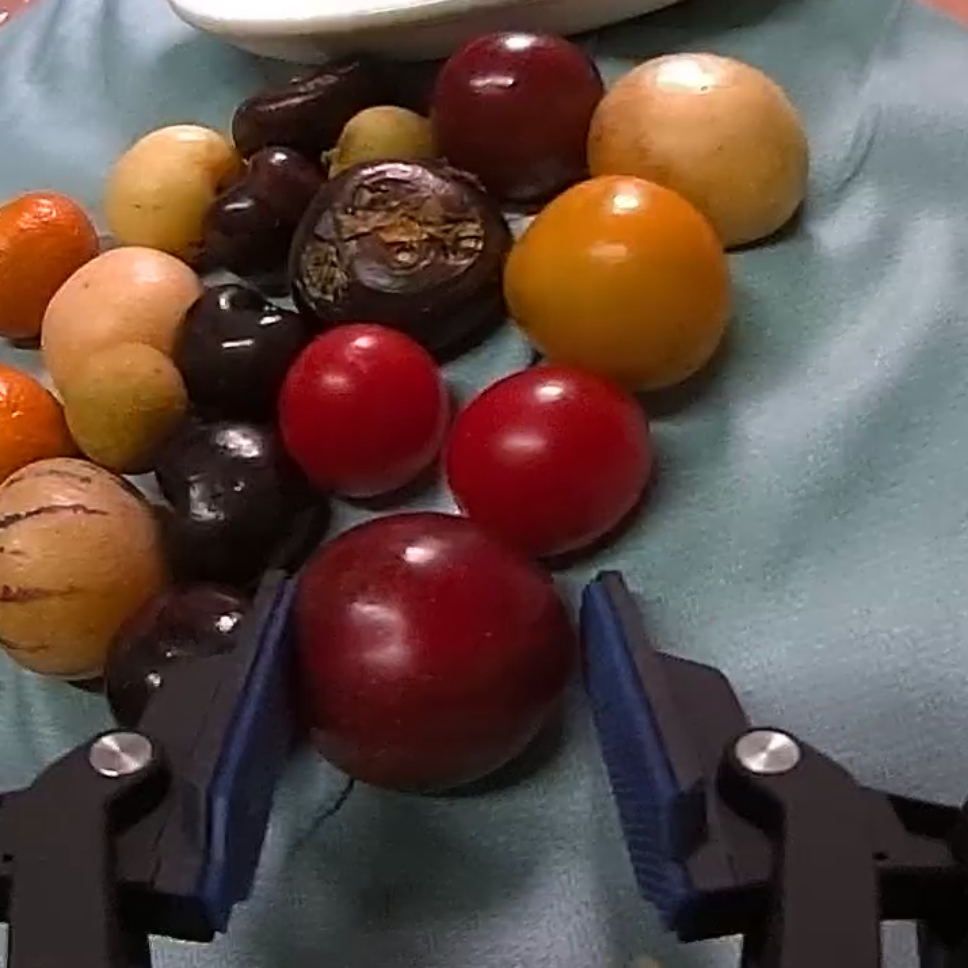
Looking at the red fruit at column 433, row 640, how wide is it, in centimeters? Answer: 3.8 centimeters
